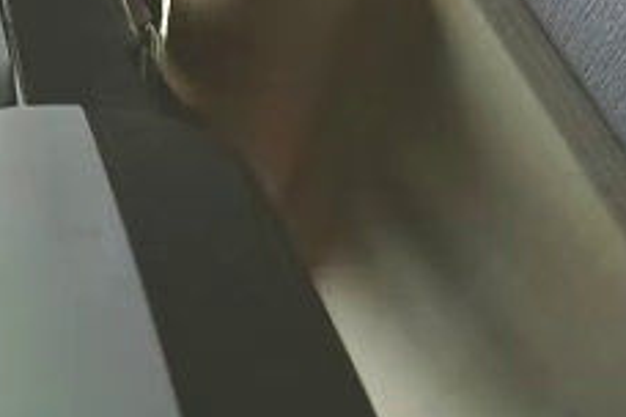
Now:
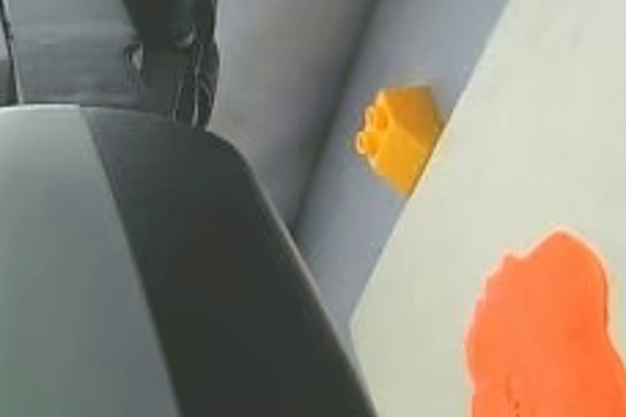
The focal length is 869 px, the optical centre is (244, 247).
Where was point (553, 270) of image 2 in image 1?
hidden
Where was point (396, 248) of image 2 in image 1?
hidden
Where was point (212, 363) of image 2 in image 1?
on the gripper
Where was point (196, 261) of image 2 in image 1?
on the gripper
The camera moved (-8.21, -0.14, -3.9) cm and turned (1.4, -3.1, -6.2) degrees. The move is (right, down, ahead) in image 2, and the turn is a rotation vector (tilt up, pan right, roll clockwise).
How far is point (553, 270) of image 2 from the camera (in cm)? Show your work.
Same point in image 1: hidden, so can't triangulate
Estimated depth ~ 26.1 cm
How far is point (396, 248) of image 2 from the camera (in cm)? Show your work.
Same point in image 1: hidden, so can't triangulate
Estimated depth ~ 36.5 cm
